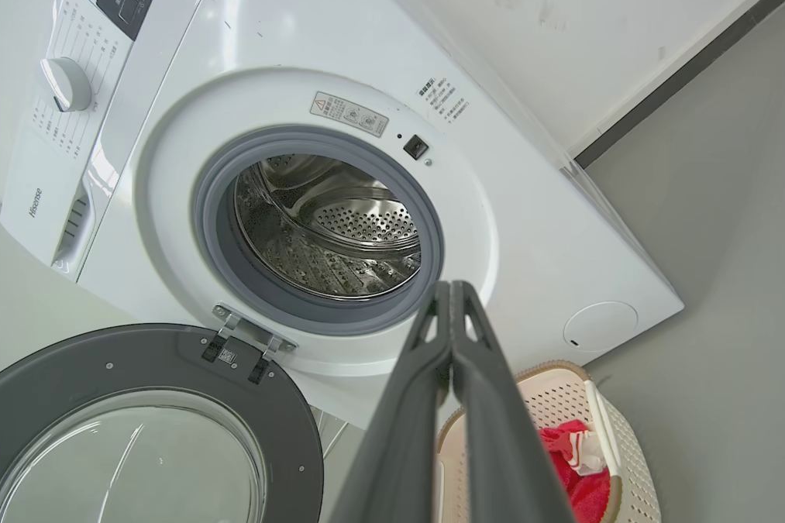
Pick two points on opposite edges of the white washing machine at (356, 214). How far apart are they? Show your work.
Actual size ≈ 81.4 cm
Endpoints: (52, 31), (594, 357)
Apparent size = √((594 − 52)² + (357 − 31)²) = 632 px
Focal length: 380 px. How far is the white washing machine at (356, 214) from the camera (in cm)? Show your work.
Distance from the camera = focal length × actual size / apparent size = 380 × 81.4 / 632 = 48.9 cm
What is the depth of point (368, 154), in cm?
45.3
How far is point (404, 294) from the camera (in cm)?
60.5
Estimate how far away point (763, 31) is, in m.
0.807
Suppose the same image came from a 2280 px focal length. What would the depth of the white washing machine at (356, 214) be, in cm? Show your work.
Distance from the camera = focal length × actual size / apparent size = 2280 × 81.4 / 632 = 293.7 cm
